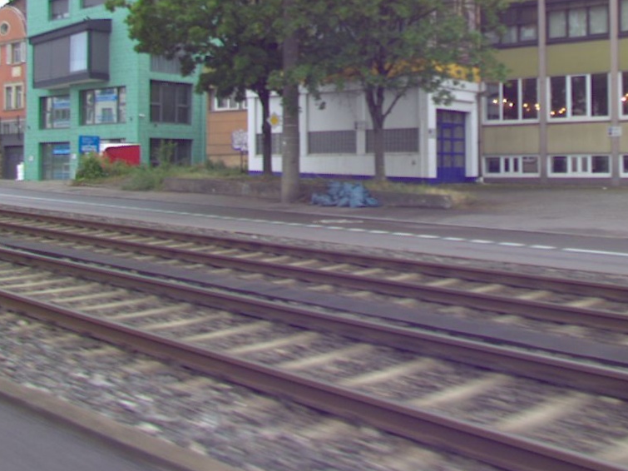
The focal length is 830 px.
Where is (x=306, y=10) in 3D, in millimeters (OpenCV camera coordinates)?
(-240, -6986, 26068)

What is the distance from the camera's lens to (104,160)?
4217 cm

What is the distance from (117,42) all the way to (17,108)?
2046cm

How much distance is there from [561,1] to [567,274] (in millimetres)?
26543

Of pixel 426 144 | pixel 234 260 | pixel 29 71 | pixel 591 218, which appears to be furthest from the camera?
pixel 29 71

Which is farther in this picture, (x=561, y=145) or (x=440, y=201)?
(x=561, y=145)

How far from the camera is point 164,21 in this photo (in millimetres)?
27605

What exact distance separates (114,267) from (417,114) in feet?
77.4

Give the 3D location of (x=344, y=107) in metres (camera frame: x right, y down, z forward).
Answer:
(1.36, -5.40, 35.65)

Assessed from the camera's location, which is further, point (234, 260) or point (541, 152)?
point (541, 152)

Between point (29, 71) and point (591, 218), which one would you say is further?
point (29, 71)

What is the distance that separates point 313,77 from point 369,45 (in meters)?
2.46

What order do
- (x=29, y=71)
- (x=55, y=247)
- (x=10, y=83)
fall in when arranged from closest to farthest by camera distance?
1. (x=55, y=247)
2. (x=29, y=71)
3. (x=10, y=83)

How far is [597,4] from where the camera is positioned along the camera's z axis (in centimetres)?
3259

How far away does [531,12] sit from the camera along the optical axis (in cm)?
3450

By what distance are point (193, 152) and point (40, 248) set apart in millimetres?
37282

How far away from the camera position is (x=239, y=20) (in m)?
28.0

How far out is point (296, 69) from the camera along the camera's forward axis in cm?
2390

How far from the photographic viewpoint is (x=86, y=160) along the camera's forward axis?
40957mm

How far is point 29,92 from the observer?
2196 inches

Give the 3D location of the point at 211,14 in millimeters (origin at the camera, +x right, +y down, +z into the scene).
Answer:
(-3532, -7404, 28372)

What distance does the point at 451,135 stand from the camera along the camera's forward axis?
37.3 m

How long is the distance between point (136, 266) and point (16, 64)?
58890 mm
